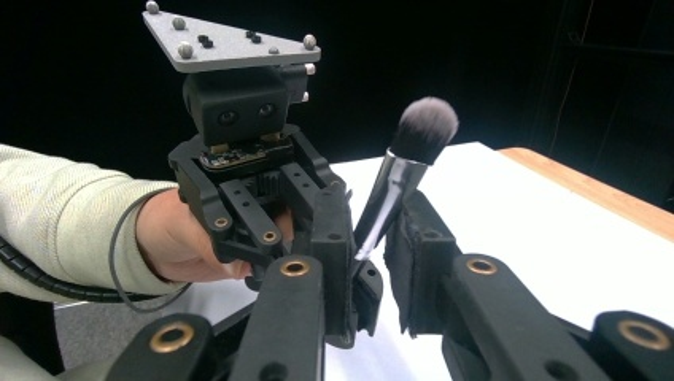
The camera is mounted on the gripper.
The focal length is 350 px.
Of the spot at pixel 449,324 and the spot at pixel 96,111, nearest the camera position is the spot at pixel 449,324.
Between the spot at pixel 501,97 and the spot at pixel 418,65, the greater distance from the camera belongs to the spot at pixel 501,97.
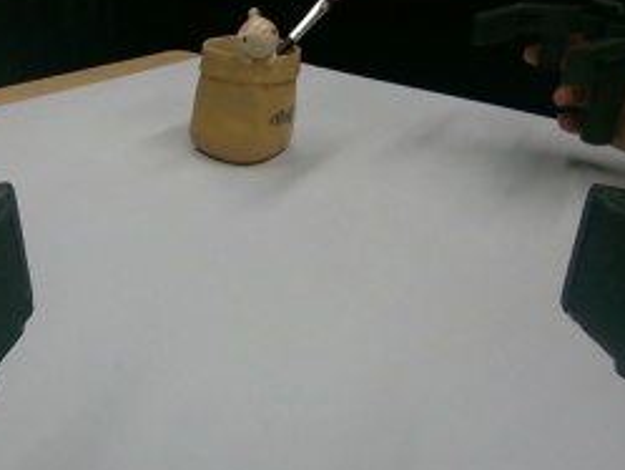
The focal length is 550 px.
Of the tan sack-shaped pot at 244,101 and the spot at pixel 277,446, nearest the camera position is the spot at pixel 277,446.
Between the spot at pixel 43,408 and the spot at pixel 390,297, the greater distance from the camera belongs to the spot at pixel 390,297.
